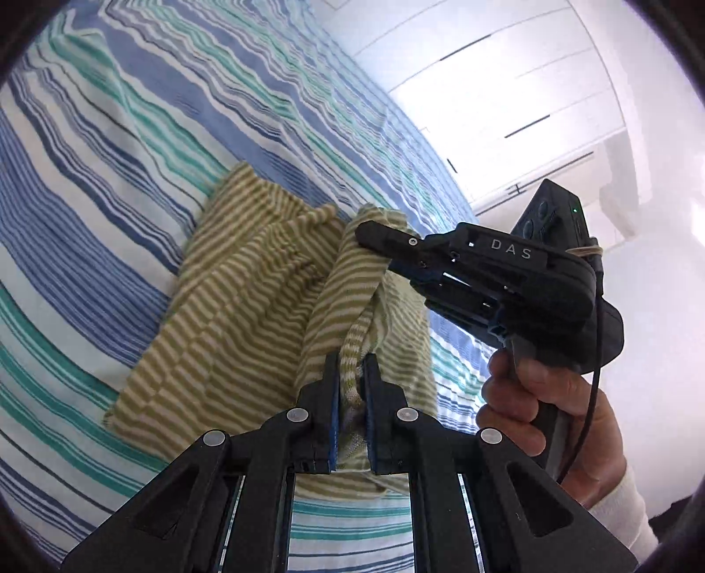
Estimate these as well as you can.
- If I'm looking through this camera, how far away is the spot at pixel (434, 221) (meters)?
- That's 0.634m.
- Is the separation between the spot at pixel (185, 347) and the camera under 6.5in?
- yes
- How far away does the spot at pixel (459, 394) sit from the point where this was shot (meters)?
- Roughly 0.379m from the viewpoint.
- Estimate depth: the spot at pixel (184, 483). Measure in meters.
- Maybe 0.046m.
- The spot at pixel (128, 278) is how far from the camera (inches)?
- The camera is 4.8in from the spot at pixel (128, 278).
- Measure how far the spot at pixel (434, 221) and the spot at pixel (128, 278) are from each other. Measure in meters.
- About 0.636m apart.
